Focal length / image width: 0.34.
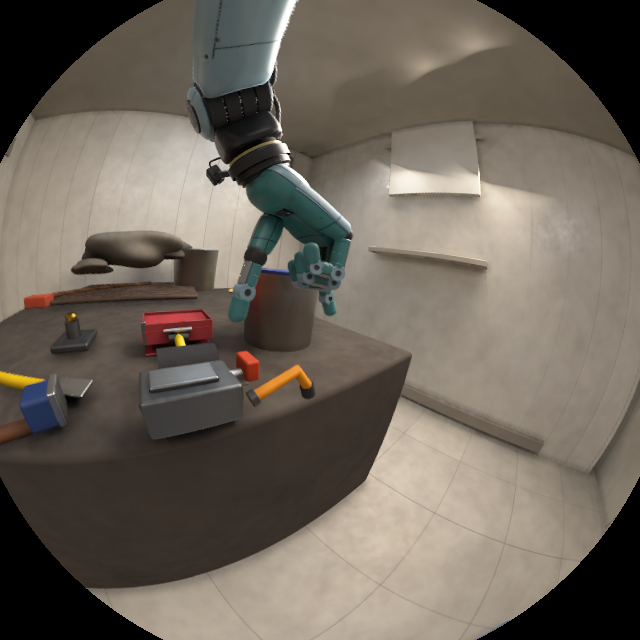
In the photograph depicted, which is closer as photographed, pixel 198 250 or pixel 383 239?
pixel 198 250

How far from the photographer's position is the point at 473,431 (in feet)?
3.890

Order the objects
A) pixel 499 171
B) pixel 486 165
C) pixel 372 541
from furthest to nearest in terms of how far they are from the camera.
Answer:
pixel 486 165, pixel 499 171, pixel 372 541

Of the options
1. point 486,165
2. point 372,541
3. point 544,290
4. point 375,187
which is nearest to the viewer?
point 372,541

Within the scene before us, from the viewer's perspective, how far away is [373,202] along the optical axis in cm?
174.4

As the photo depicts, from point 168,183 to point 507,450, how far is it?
3527 mm

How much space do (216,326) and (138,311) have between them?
43.1 centimetres

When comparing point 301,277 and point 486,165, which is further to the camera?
point 486,165

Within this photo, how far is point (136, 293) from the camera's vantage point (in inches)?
34.04

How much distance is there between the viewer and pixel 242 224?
6.526ft

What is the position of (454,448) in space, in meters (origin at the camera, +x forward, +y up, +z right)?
(1.041, -0.847, 0.886)

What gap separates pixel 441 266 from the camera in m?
1.383

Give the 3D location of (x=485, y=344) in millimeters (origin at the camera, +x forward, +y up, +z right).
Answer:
(1176, -170, 1149)

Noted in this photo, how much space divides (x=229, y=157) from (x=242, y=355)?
0.242m

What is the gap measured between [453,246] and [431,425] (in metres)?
1.321

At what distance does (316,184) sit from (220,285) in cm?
164.4

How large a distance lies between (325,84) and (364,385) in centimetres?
197.5

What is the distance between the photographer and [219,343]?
0.547 metres

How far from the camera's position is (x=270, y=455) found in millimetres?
330

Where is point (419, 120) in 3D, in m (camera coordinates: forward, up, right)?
(1.130, 1.718, 0.857)

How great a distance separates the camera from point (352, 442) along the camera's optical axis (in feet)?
1.808

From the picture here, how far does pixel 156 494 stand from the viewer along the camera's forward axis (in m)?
0.181

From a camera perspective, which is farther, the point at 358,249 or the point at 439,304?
the point at 358,249
